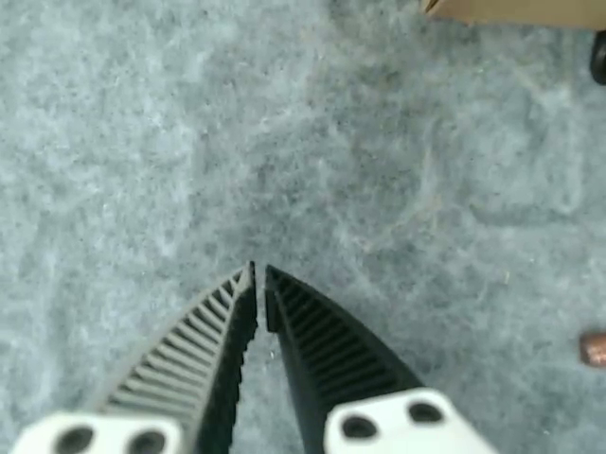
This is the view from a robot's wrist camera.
I'd like the distance from the camera to pixel [290, 318].
Close to 4.0 in.
I'd like the distance from the camera to pixel [440, 215].
Close to 5.0 in.
I'd like the distance from the camera to pixel [284, 84].
Close to 5.0 in.
I'd like the distance from the camera to pixel [418, 209].
Close to 5.1 in.
I'd like the distance from the camera to pixel [257, 56].
Close to 5.0 in.
I'd like the distance from the camera to pixel [383, 323].
Close to 5.1 in.
What's the as-the-crow-flies distance from pixel [290, 318] to pixel [440, 215]?
I'd say 2.3 in.
